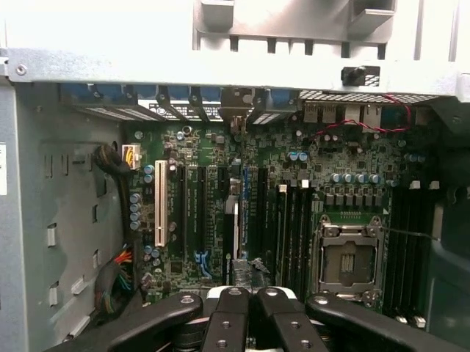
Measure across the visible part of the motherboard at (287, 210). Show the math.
Real size ≈ 27.2 cm
Opposite edges: (130, 206), (391, 214)
Apparent size = sqrt((391 - 130)^2 + (214 - 206)^2) = 261 px
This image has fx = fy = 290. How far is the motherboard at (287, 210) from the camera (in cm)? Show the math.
Depth = focal length * real size / apparent size = 290 * 27.2 / 261 = 30.2 cm
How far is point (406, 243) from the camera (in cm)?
30.9
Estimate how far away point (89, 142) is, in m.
0.226
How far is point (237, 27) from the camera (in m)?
0.299
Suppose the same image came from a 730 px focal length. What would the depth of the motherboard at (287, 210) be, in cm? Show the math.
Depth = focal length * real size / apparent size = 730 * 27.2 / 261 = 76.1 cm
